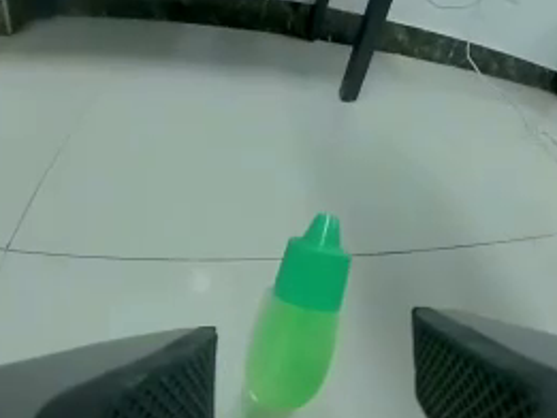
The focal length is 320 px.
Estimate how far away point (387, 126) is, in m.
0.712
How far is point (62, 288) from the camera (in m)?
0.276
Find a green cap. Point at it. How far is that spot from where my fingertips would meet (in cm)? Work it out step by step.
Where the fingertips would meet: at (334, 315), depth ≈ 11.0 cm
Green cap: at (312, 280), depth ≈ 12.2 cm
Forward = object depth - fingertip depth = 12.2 - 11.0 = 1.2 cm
Right of the fingertips ≈ -0.8 cm
Down from the fingertips ≈ -0.9 cm
Distance = √(forward² + right² + down²) = √(1.2² + (-0.8)² + (-0.9)²) = 1.7 cm
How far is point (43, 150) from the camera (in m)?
0.411
